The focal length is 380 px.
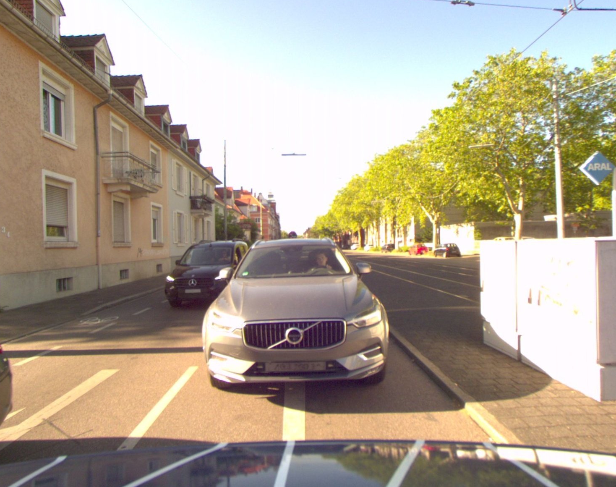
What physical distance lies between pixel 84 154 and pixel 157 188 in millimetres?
7013

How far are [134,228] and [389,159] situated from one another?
126ft

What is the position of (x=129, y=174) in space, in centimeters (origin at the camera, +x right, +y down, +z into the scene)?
(-686, -261, 1432)

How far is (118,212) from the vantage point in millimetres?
15932

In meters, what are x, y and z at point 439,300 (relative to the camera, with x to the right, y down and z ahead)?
(3.39, 1.49, 10.13)

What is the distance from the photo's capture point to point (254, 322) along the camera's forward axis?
3590 millimetres

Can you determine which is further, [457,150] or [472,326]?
[457,150]

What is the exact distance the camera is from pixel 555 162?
2785 cm

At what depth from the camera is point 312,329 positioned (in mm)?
3474

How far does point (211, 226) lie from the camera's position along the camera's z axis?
3281 cm

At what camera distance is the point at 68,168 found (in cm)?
1205

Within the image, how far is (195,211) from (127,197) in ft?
33.6

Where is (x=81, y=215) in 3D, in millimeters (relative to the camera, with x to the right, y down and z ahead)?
(-7781, -939, 12718)

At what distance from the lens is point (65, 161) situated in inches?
466

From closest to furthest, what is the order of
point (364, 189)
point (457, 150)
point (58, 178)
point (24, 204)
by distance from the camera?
point (24, 204)
point (58, 178)
point (457, 150)
point (364, 189)

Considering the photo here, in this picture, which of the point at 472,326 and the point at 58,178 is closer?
the point at 472,326

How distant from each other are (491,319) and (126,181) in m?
13.4

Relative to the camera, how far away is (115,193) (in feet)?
47.6

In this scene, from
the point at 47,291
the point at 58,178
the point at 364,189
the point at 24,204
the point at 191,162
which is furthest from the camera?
the point at 364,189

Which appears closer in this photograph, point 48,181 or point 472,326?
point 472,326

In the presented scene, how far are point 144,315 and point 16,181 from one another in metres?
4.91

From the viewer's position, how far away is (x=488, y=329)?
516 cm

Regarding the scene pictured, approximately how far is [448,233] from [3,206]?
50.2 metres
